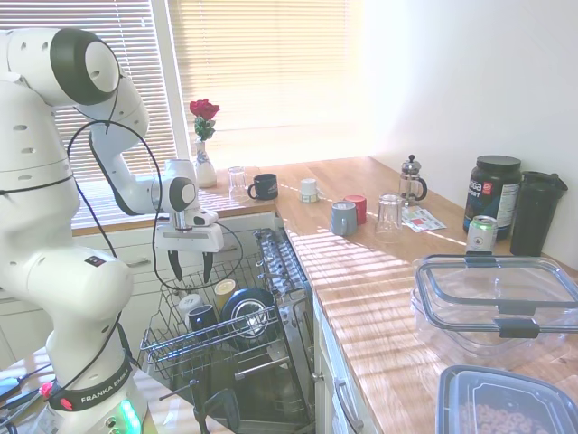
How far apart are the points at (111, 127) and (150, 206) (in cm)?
24.3
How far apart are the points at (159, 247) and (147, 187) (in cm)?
23.4
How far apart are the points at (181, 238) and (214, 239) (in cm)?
10.1
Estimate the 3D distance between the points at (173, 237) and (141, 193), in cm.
19.1
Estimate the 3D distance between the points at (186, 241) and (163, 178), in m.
0.212
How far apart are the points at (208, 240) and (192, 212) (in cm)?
8.5
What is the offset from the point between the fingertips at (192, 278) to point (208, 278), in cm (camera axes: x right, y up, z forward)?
4.8, 0.5, -1.1
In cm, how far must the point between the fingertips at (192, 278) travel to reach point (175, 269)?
5.6
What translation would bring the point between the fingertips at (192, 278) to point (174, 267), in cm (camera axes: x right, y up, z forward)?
-5.0, 3.6, -0.9
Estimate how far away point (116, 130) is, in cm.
66.1
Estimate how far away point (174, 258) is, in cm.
101.8
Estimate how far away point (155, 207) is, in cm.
85.1
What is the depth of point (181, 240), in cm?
98.9
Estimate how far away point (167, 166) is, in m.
0.902
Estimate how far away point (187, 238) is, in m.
0.983
